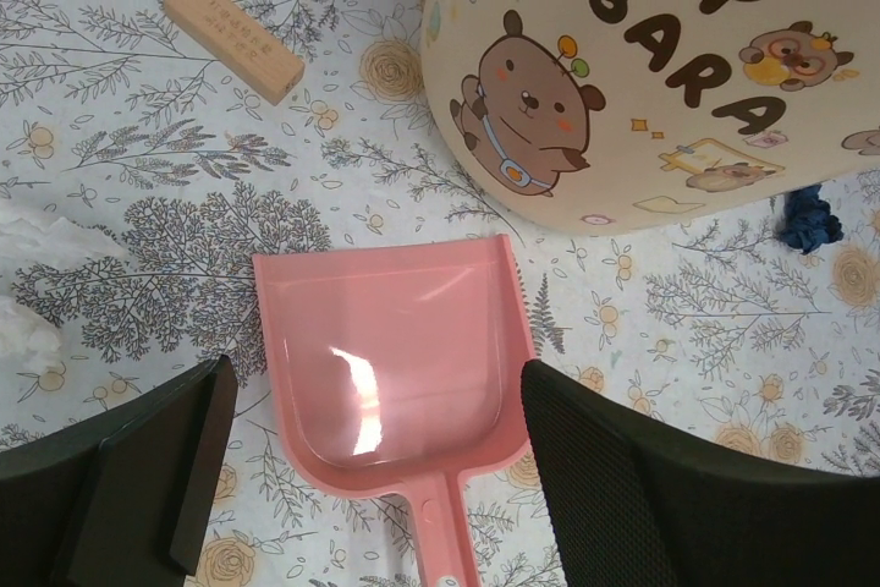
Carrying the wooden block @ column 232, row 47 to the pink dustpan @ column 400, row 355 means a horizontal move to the right in the frame.
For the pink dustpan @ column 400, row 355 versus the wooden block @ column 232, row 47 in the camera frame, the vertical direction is down.
